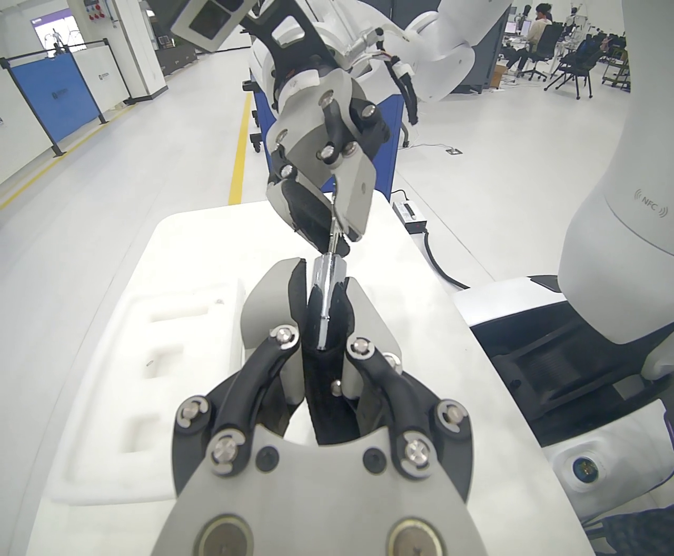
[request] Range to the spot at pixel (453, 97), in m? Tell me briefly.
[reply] The camera is separated from the spot at pixel (453, 97) by 3.62 metres.
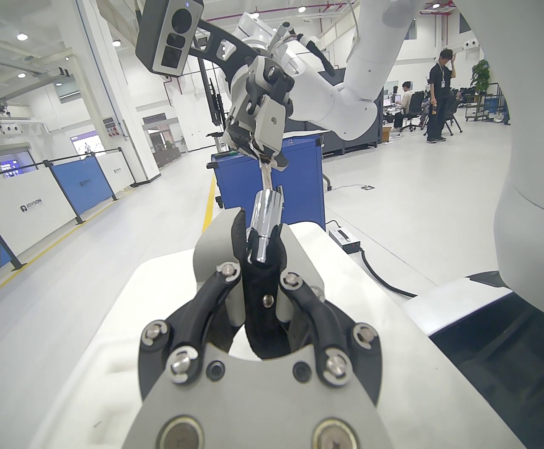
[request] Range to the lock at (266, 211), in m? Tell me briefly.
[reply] The camera is separated from the lock at (266, 211) by 0.13 metres.
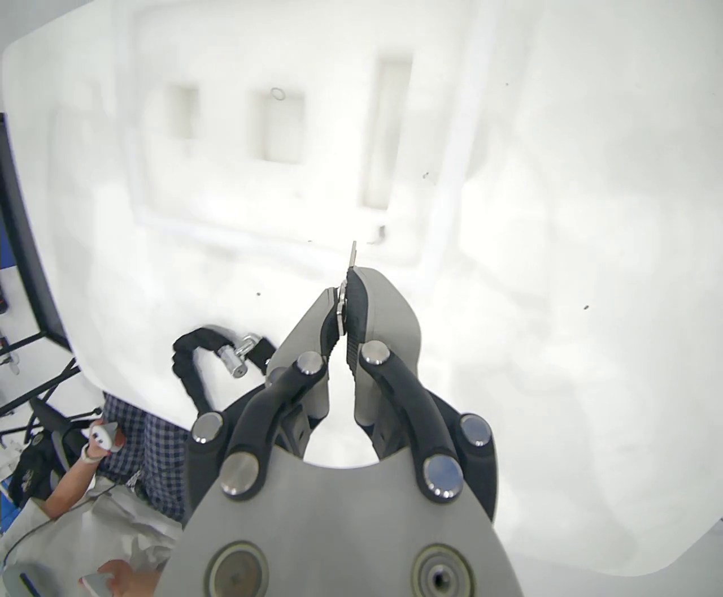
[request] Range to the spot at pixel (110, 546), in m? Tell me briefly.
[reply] The camera is separated from the spot at pixel (110, 546) by 0.57 metres.
